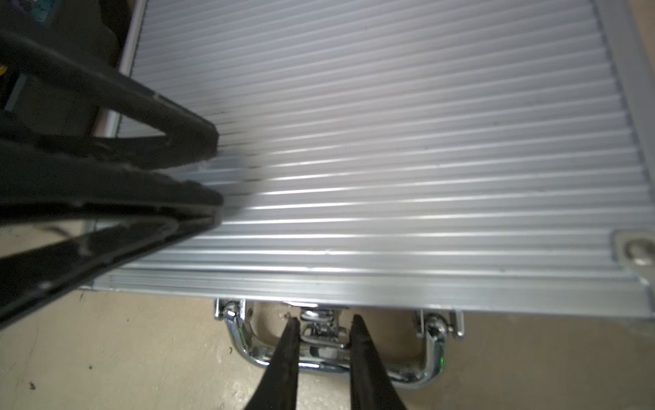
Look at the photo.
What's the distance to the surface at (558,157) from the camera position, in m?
0.077m

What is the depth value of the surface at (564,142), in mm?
76mm

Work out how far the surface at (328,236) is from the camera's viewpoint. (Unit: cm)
9.0cm

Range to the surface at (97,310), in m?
0.170m

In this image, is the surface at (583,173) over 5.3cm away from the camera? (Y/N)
Y

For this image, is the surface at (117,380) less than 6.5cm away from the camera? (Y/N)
N

